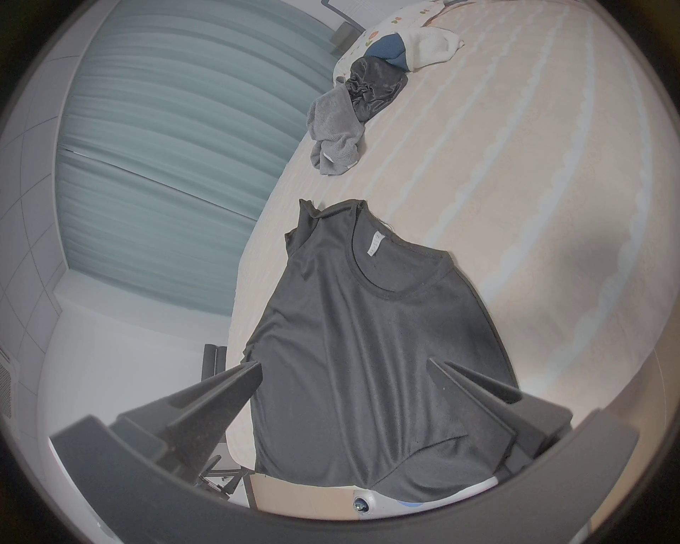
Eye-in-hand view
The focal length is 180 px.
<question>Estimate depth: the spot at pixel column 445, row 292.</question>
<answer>~0.145 meters</answer>
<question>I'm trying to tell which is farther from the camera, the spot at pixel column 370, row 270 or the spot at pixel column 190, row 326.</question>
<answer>the spot at pixel column 190, row 326</answer>
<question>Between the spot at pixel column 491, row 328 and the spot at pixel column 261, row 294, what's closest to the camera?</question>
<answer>the spot at pixel column 491, row 328</answer>
